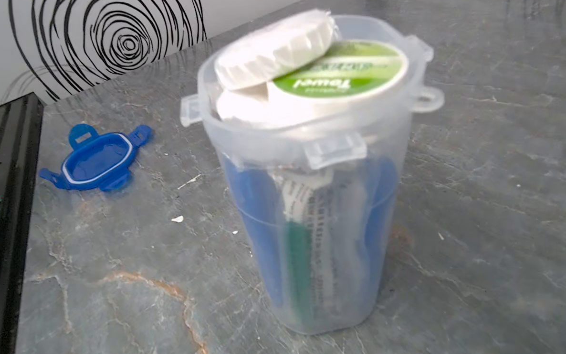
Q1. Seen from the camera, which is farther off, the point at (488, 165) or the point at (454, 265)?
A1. The point at (488, 165).

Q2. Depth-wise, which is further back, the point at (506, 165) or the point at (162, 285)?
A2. The point at (506, 165).

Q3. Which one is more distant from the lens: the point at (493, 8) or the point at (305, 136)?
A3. The point at (493, 8).

